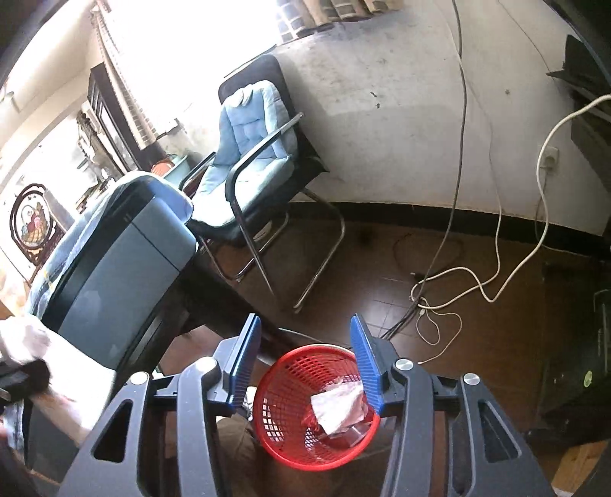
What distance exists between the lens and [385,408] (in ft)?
0.205

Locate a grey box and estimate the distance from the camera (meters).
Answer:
(122,268), 0.173 meters

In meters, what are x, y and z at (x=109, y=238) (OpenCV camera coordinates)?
(-0.182, -0.021, 0.159)

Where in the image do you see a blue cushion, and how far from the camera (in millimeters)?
(248, 130), 837 millimeters

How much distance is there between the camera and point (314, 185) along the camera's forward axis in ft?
3.642

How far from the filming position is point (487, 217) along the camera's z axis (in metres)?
0.703

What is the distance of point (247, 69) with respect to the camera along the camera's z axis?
67.7cm

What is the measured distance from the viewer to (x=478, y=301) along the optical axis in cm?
63.2

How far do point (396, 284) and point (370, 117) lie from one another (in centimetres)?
61.4

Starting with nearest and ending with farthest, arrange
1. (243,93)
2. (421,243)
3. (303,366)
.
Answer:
1. (303,366)
2. (243,93)
3. (421,243)

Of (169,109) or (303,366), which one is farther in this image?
(169,109)

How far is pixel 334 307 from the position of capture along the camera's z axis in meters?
0.889

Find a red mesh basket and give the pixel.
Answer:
(267, 421)

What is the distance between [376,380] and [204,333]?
3.897 ft

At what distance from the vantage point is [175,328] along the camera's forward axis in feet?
0.848

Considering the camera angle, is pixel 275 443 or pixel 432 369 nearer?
pixel 275 443

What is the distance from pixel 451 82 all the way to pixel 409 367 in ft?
2.538

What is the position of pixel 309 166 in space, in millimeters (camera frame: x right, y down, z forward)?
(9, -349, 823)

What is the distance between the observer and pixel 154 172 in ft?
4.028

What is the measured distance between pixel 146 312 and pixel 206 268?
9.5 centimetres
